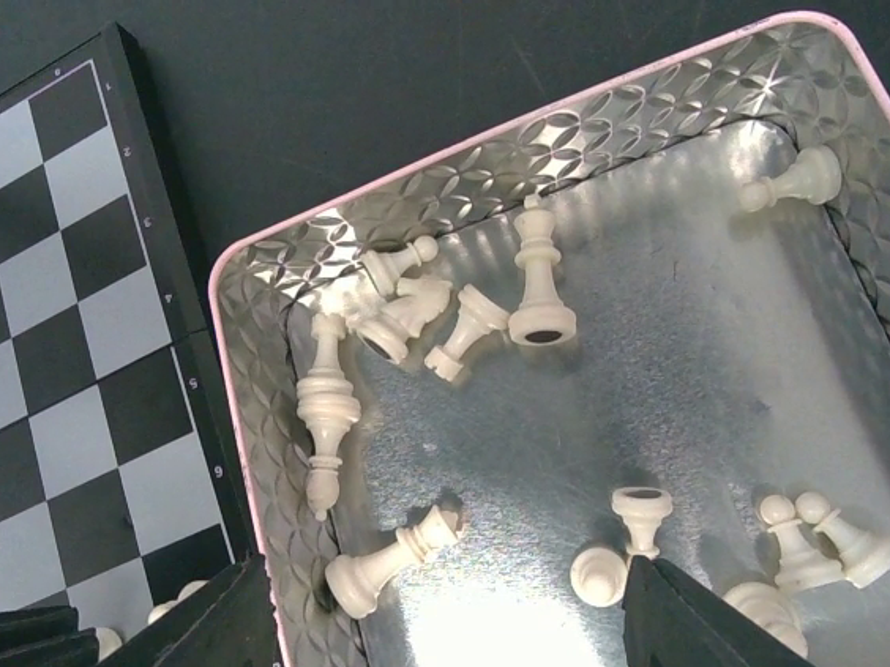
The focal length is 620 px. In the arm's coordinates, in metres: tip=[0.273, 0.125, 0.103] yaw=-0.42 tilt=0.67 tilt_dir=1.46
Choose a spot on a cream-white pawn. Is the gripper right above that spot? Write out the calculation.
Cream-white pawn: pixel (870, 555)
Spot straight below the gripper: (519, 546)
Error right in the picture ≈ 0.087 m
Error up in the picture ≈ 0.001 m
Picture right, in the arm's axes = (cos(yaw), sin(yaw)) = (cos(-0.42), sin(-0.42)) = (0.913, -0.408)
Picture up, in the arm's axes = (-sin(yaw), cos(yaw)) = (0.408, 0.913)
Move = error right × picture right + error up × picture up = 0.087 × (0.913, -0.408) + 0.001 × (0.408, 0.913) = (0.080, -0.035) m
Target = tip + move = (0.273, 0.125) + (0.080, -0.035) = (0.353, 0.090) m
Length of the move = √(0.080² + (-0.035)²) = 0.087 m
Lined up (within 0.02 m)? 0.087 ≥ 0.02, so no
